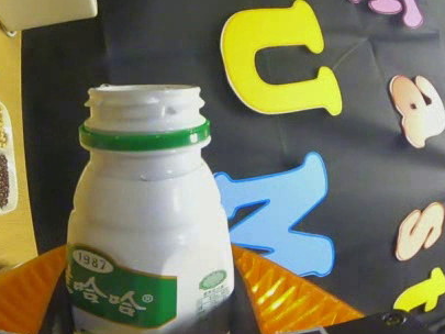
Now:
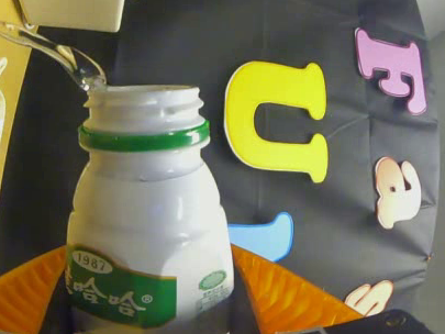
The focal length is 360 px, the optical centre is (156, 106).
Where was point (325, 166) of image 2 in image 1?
[339, 97]
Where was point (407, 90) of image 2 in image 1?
[399, 6]
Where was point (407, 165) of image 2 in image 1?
[420, 79]
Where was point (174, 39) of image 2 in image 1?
[156, 8]
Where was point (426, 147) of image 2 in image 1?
[435, 58]
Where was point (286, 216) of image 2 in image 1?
[314, 156]
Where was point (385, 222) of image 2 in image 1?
[415, 141]
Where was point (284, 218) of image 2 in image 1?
[312, 157]
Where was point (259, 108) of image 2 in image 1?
[258, 54]
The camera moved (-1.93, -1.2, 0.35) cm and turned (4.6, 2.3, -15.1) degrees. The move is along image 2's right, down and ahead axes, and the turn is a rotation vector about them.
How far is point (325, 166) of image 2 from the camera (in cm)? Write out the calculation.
Match in image 1: (339, 97)
Lens distortion: too large to triangulate
Estimated depth ≈ 94.5 cm
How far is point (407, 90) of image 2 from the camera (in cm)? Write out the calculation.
Match in image 1: (399, 6)
Lens distortion: too large to triangulate
Estimated depth ≈ 114.9 cm
